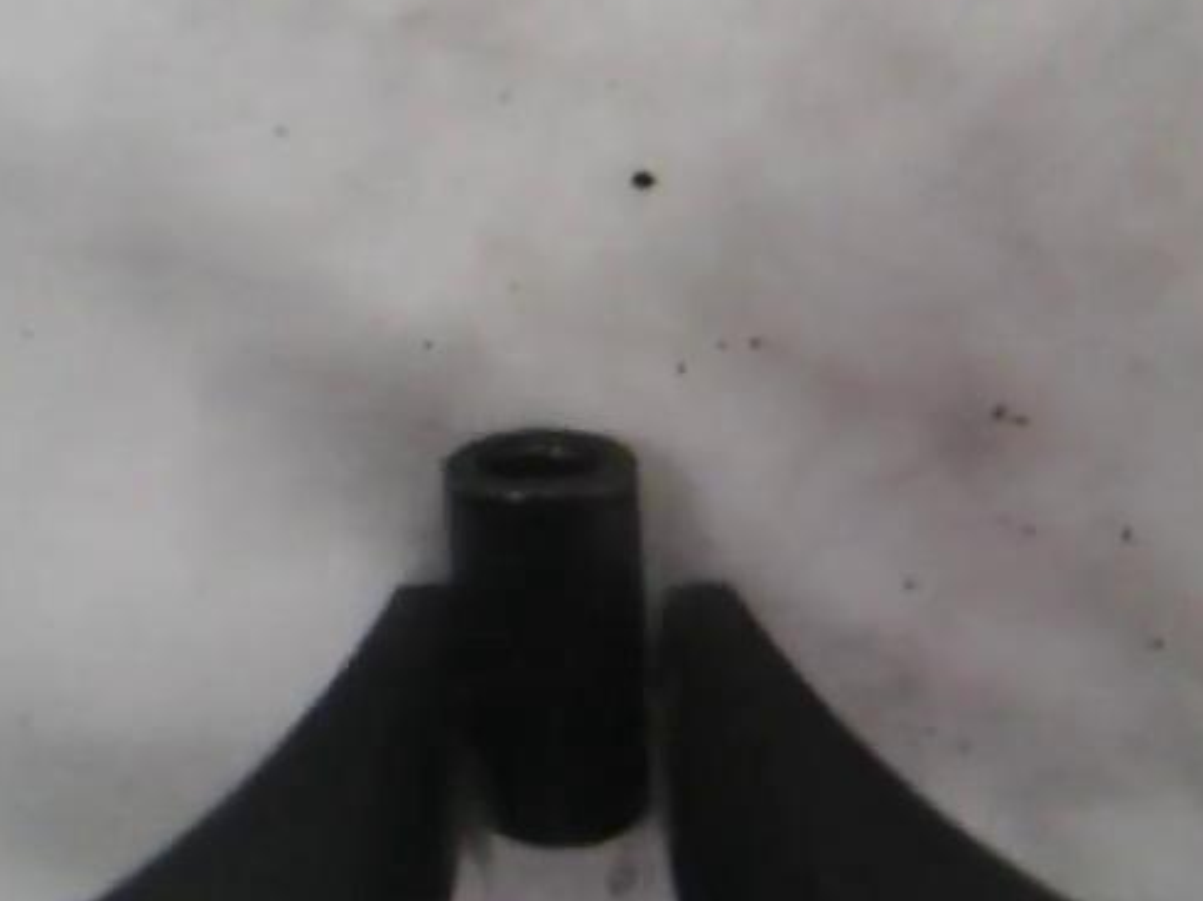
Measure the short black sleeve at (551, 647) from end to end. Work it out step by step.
True size ≈ 3.7 cm
Edges: (538, 431), (563, 843)
Size in pixels = sqrt((563 - 538)^2 + (843 - 431)^2) = 413 px
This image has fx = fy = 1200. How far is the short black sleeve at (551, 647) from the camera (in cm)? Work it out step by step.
Depth = focal length * true size / size in pixels = 1200 * 3.7 / 413 = 10.8 cm
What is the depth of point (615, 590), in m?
0.106
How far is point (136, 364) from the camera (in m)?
0.117
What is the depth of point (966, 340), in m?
0.113
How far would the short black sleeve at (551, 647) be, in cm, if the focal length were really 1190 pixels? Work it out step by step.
Depth = focal length * true size / size in pixels = 1190 * 3.7 / 413 = 10.7 cm
